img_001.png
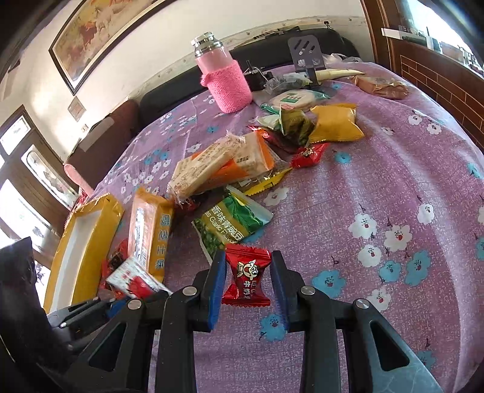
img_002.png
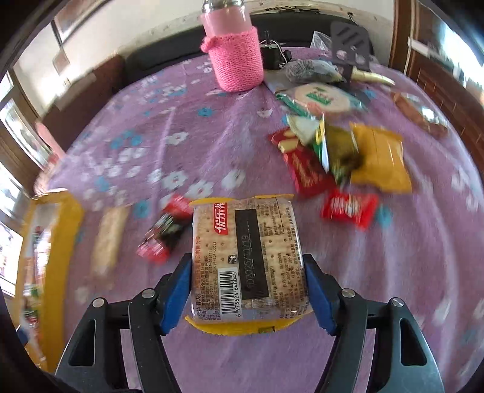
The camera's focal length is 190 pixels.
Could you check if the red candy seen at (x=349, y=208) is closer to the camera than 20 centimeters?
yes
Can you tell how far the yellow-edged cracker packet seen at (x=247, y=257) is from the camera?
10.4 centimeters
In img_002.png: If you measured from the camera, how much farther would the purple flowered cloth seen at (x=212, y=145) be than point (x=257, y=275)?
9.0 centimeters
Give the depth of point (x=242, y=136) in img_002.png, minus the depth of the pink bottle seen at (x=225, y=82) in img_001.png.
-10.7 centimeters
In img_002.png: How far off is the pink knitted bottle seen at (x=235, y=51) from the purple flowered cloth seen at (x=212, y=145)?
14.8 centimeters
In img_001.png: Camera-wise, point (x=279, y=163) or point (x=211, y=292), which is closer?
point (x=211, y=292)
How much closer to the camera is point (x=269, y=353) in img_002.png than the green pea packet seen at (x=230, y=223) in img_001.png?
6.3 centimeters
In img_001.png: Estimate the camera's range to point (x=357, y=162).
16.3 centimeters
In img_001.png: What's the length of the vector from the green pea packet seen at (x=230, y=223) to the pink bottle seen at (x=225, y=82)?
28.9 centimeters
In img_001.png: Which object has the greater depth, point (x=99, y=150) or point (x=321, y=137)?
point (x=99, y=150)
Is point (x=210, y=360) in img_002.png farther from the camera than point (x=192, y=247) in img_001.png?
no
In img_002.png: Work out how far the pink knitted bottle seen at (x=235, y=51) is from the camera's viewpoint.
18.7 centimeters
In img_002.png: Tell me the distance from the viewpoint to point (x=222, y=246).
10.8 centimeters
